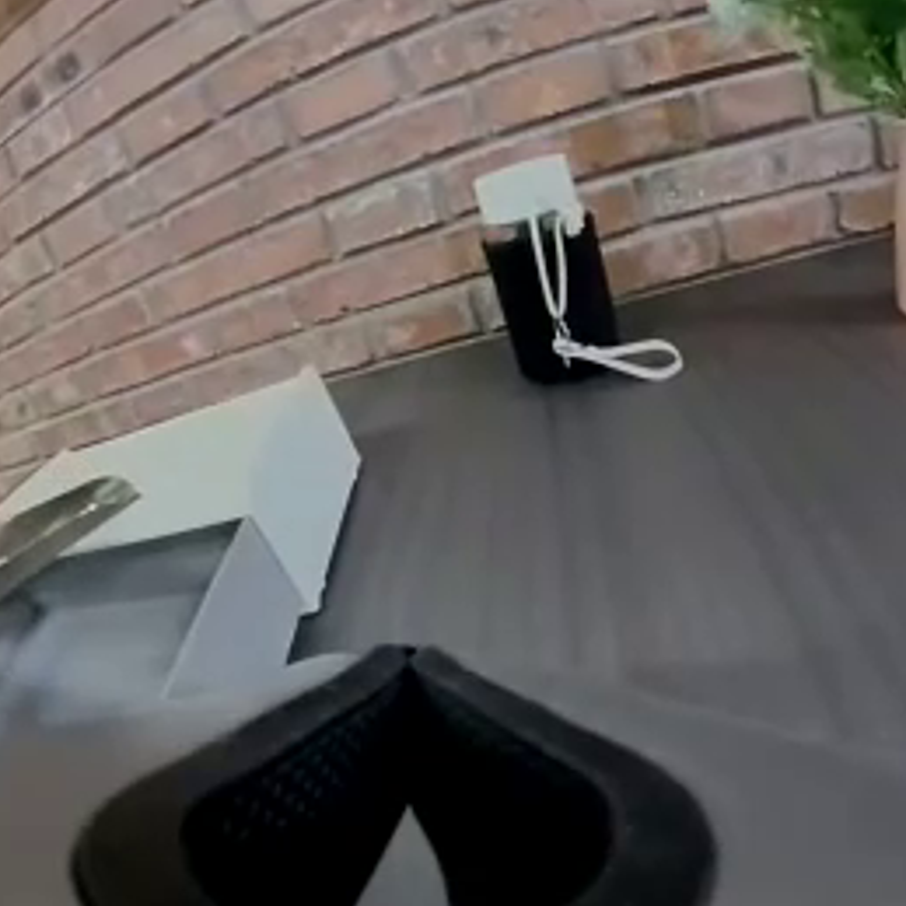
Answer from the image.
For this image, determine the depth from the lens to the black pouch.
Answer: In this image, the depth of the black pouch is roughly 344 mm.
